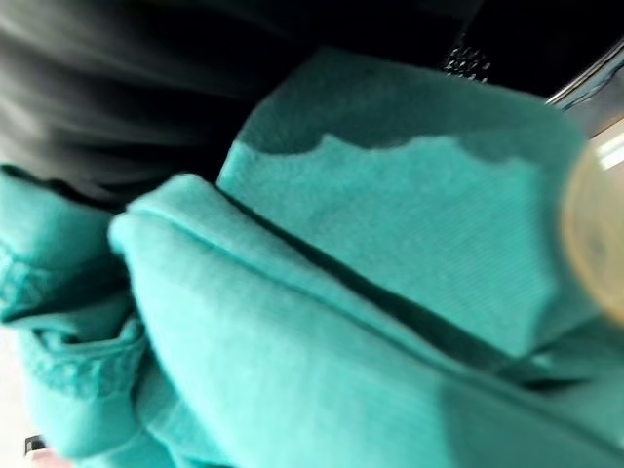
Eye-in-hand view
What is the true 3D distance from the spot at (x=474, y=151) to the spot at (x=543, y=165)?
0.013 meters or so.
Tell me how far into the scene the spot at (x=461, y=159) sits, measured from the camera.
Looks like 0.065 meters.
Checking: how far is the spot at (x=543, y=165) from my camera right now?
0.062 meters from the camera.
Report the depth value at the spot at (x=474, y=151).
0.065 meters, roughly.
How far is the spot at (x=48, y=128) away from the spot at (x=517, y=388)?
It comes to 0.095 meters.
